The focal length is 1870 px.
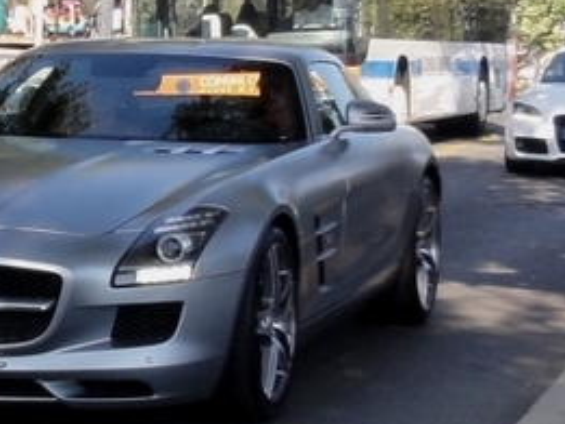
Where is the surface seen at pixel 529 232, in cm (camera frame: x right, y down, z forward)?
(191, 16, 1457)

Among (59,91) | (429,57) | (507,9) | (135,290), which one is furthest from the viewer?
(507,9)

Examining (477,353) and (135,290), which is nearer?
(135,290)

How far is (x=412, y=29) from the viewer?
24189mm

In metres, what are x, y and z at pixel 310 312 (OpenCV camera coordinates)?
(0.11, 0.41, 7.63)

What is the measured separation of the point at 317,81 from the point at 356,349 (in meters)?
1.37

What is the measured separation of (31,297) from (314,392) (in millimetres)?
1918

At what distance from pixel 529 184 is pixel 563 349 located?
9.71 m

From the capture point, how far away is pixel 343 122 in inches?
343

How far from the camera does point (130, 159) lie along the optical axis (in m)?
7.22

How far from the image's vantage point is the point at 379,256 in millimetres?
8819

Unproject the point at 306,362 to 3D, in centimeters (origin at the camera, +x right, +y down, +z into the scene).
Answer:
(11, 69, 862)

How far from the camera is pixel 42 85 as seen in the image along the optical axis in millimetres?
8230

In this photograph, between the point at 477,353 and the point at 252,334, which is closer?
the point at 252,334

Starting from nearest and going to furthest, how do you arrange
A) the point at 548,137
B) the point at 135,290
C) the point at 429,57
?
the point at 135,290 < the point at 548,137 < the point at 429,57

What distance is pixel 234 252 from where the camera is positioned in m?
6.67

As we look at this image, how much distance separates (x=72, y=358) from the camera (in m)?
6.34

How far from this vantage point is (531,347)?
942 centimetres

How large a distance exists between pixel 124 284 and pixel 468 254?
6946 mm

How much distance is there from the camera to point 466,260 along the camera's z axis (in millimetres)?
12727

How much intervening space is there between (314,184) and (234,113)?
584mm

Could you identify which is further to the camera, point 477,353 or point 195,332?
point 477,353

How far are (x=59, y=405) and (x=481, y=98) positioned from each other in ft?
75.5
